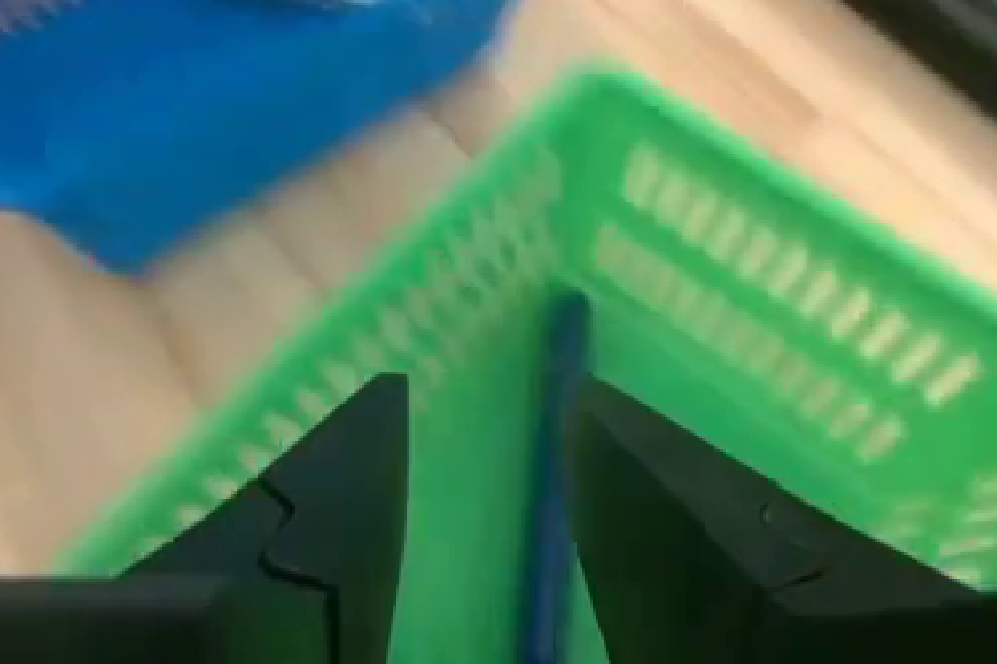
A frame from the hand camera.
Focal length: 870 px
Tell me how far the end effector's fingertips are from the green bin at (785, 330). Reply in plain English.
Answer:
It measures 0.100 meters.
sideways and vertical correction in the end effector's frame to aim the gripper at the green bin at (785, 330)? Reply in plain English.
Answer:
The gripper should go 0.067 meters right and 0.022 meters down.
